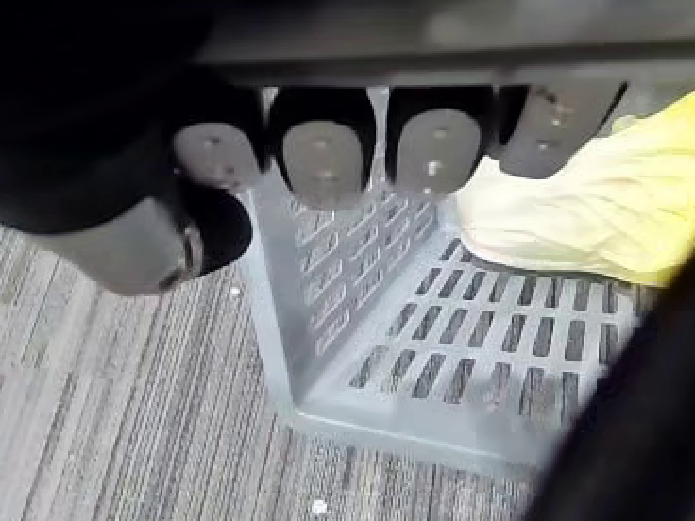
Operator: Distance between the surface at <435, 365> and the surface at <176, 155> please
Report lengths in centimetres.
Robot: 21.0 centimetres
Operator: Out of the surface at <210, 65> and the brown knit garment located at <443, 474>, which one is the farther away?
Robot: Not in this picture
